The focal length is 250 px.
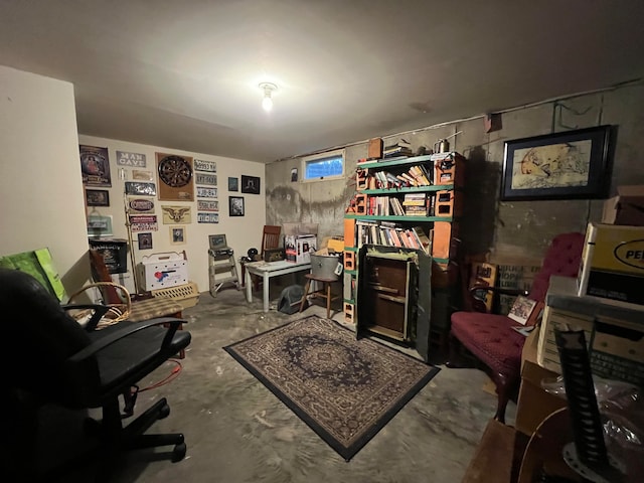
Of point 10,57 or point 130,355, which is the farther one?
point 10,57

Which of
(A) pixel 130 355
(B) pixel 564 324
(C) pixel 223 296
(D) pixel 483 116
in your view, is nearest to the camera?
(B) pixel 564 324

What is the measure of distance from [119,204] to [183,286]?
4.44ft

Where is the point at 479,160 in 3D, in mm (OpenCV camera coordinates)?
(1531, -788, 2412)

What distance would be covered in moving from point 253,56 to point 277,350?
2.30 m

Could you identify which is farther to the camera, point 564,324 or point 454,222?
point 454,222

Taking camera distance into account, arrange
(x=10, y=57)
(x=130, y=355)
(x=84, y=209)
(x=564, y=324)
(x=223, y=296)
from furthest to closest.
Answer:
(x=223, y=296), (x=84, y=209), (x=10, y=57), (x=130, y=355), (x=564, y=324)

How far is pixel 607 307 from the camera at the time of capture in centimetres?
84

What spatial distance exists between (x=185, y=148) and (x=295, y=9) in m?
3.11

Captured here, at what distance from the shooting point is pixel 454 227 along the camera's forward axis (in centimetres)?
234

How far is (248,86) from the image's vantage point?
6.00 feet

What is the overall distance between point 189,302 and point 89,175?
6.53ft

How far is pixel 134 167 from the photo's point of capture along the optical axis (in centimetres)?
336

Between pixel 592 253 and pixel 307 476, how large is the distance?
1.60 metres

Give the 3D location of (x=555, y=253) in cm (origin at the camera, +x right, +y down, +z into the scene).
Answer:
(176, 9, 187)

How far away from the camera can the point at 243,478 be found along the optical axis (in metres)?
1.23

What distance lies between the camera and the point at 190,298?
3.46m

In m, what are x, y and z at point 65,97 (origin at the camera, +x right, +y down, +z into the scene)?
(-1.90, -1.07, 1.84)

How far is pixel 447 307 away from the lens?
2344 millimetres

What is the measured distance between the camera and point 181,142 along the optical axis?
329cm

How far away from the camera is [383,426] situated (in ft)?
5.06

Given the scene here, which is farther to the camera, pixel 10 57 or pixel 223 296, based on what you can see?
pixel 223 296

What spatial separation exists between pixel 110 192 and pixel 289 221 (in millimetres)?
2467
